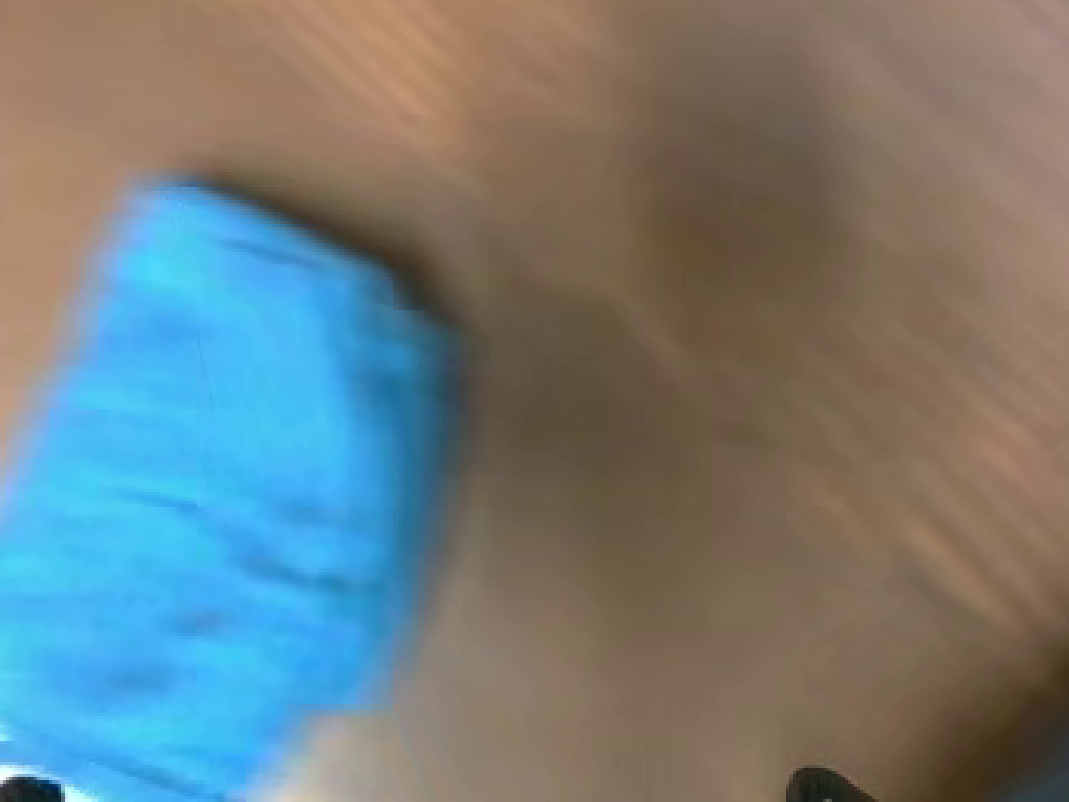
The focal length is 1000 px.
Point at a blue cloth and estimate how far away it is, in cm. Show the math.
Pixel: (185, 591)
Opposite edges: (97, 797), (343, 250)
Size in the image = sqrt((343 - 97)^2 + (797 - 250)^2) = 600 px
Real size ≈ 18.1 cm
Distance from the camera = focal length * real size / size in the image = 1000 * 18.1 / 600 = 30.2 cm
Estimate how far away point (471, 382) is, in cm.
33.2
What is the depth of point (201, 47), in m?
0.340
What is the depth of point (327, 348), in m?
0.303
